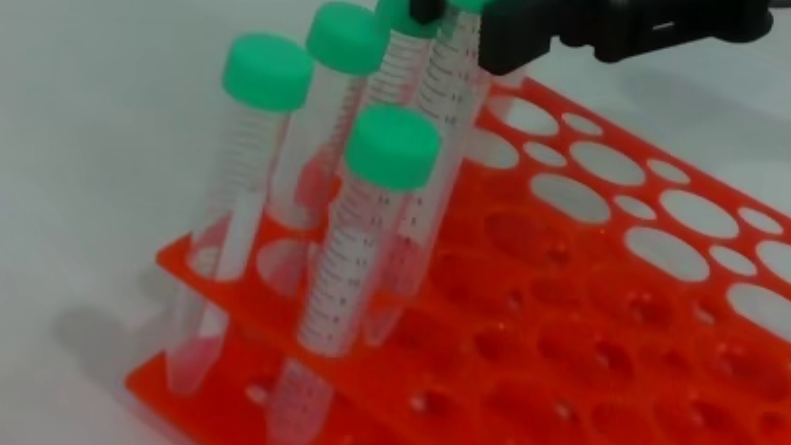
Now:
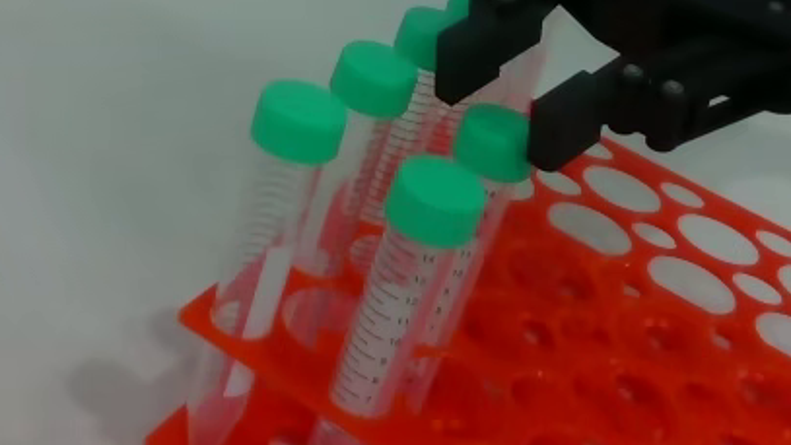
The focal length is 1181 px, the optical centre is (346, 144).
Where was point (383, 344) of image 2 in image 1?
[343, 285]
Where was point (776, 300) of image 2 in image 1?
[751, 271]
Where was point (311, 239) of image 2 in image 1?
[286, 191]
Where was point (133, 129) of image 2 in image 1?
[127, 96]
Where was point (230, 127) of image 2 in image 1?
[222, 96]
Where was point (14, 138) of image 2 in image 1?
[11, 102]
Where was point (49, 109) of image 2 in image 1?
[47, 75]
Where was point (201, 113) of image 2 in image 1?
[194, 83]
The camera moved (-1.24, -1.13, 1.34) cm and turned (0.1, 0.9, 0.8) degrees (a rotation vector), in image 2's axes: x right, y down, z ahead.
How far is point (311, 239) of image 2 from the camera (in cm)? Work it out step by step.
Match in image 1: (286, 191)
Lens distortion: small
Without the rotation = (286, 191) rotated by (-0.1, -0.9, -0.8) degrees = (268, 194)
Disparity in y = 194 - 239 = -45 px
Pixels from centre = 194 - 144 = 50 px
Depth = (focal length * move down - pixels from centre * move ahead) / disparity = (1181 * (-1.13) - 50 * 1.34) / (-45) = (-1334.53 - 67) / (-45) = -1401.53 / (-45) = 31.1 cm
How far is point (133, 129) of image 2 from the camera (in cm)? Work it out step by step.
Match in image 1: (127, 96)
Lens distortion: small
Without the rotation = (127, 96) rotated by (-0.1, -0.9, -0.8) degrees = (107, 101)
Disparity in y = 101 - 129 = -28 px
Pixels from centre = 101 - 144 = -43 px
Depth = (focal length * move down - pixels from centre * move ahead) / disparity = (1181 * (-1.13) - (-43) * 1.34) / (-28) = (-1334.53 - (-57.62)) / (-28) = -1276.91 / (-28) = 45.6 cm
